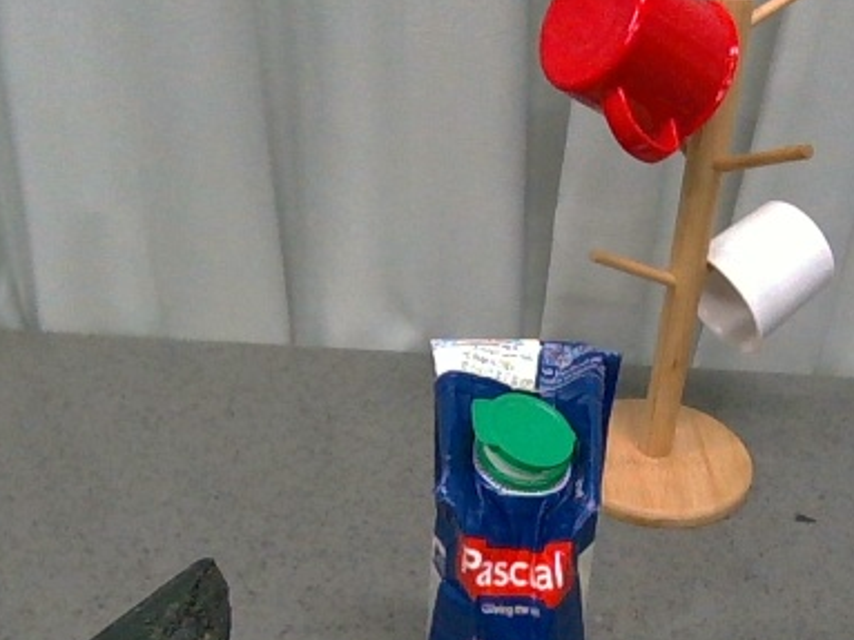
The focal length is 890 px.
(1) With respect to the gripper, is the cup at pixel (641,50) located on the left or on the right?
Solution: right
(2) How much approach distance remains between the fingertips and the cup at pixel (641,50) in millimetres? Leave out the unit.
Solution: 344
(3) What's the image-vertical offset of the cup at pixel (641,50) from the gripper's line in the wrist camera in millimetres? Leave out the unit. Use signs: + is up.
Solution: 18
